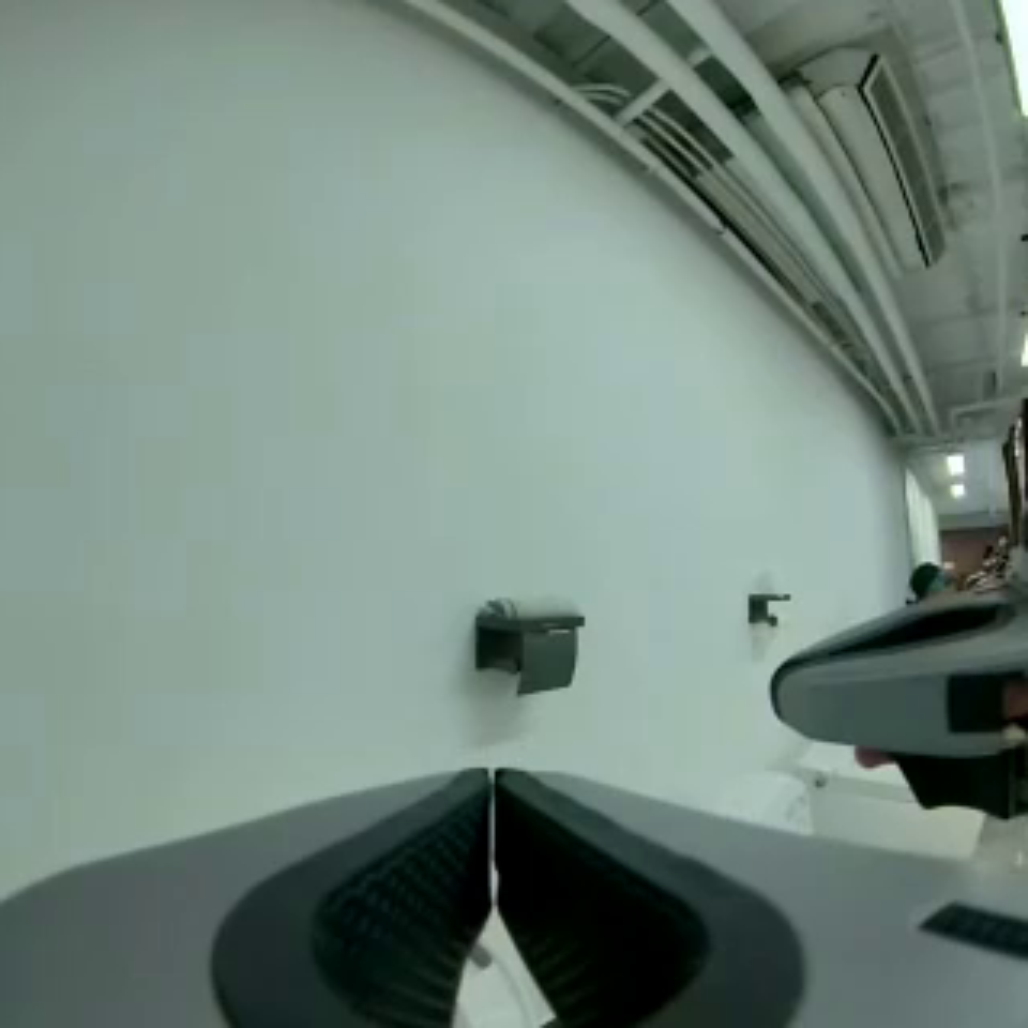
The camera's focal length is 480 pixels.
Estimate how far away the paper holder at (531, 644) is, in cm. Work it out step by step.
Real span ≈ 18.6 cm
Edge pixels: (473, 639), (577, 658)
Apparent span = sqrt((577 - 473)^2 + (658 - 639)^2) = 106 px
Distance = focal length * real span / apparent span = 480 * 18.6 / 106 = 84.2 cm
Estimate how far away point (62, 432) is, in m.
0.500
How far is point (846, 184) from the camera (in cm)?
127.9
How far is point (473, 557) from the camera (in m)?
0.853
